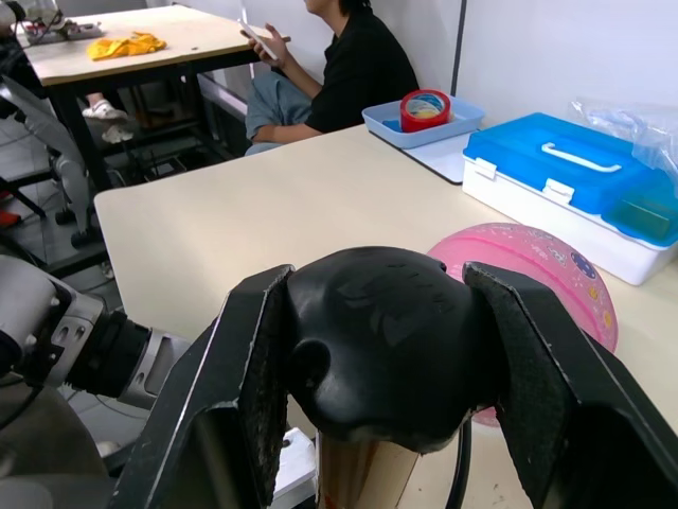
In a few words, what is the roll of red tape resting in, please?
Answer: A shallow light blue tray
What's the depth to the spot at (380, 340) (metres)? Leave out the unit.
Answer: 0.071
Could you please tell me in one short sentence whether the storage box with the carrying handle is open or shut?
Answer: The storage box is shut.
Report the depth value at the surface at (447, 380). Report lengths in metres. Leave out the unit.
Answer: 0.070
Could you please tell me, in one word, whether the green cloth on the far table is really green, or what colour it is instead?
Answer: Yellow
depth check: the surface at (443, 308) vs the surface at (489, 158), which is farther
Answer: surface at (489, 158)
